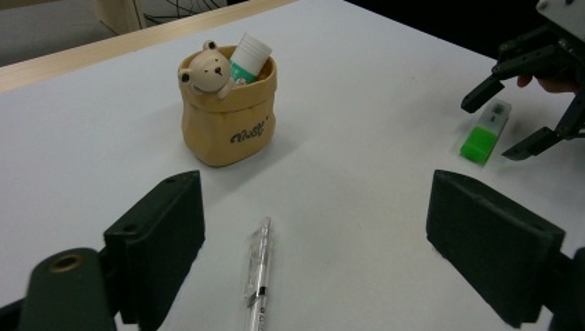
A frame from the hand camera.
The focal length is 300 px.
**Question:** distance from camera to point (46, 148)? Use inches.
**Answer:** about 10.3 inches

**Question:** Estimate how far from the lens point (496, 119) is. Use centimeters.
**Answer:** about 32.8 centimeters

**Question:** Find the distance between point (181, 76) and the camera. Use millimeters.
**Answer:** about 195 millimeters

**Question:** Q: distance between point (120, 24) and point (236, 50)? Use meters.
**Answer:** about 1.841 meters

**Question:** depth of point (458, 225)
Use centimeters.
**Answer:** about 8.3 centimeters

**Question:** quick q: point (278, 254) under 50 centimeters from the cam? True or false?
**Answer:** true

